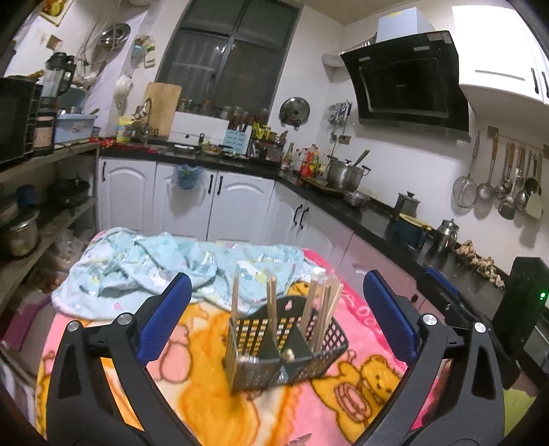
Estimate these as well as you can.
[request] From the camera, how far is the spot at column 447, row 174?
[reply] 84.2 centimetres
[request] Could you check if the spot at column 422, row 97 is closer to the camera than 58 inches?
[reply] Yes
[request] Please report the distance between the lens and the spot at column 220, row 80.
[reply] 162.8 centimetres
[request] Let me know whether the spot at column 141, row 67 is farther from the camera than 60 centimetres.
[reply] Yes
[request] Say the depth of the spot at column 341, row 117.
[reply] 167.3 centimetres
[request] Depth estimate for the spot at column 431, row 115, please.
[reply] 81.7 centimetres
